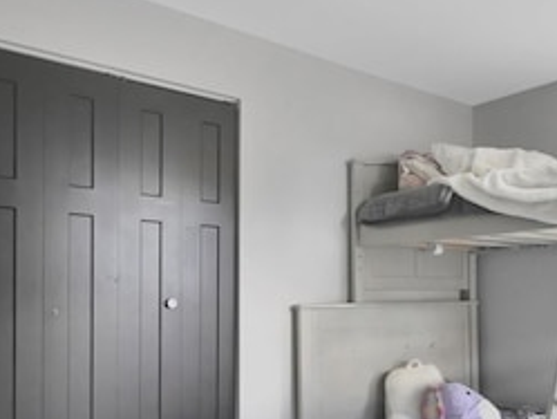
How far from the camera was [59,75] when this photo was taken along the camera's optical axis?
307cm

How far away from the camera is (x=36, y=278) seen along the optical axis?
2886 mm

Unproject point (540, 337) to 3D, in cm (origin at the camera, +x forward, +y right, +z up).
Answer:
(366, 171, -82)

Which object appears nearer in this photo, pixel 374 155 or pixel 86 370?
pixel 86 370

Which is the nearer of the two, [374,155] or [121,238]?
[121,238]

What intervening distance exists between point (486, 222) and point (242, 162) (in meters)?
1.34

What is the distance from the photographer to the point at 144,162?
3.19m

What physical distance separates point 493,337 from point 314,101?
1964mm

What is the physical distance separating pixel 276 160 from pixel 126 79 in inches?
32.5

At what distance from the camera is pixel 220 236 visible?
10.9 ft

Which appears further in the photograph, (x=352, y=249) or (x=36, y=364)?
(x=352, y=249)

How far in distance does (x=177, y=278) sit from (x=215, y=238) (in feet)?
0.96

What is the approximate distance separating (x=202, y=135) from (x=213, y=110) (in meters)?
0.15

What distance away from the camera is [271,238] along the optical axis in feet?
11.4

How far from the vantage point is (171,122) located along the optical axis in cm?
330

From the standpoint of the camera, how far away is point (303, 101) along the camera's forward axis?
3.71 meters

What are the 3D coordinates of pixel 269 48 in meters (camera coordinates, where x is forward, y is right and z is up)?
(3.64, 0.00, 0.86)

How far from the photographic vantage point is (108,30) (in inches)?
126

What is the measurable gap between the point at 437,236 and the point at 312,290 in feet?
2.70

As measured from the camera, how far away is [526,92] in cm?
405

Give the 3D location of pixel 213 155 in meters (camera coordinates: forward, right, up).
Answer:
(3.38, -0.29, 0.25)
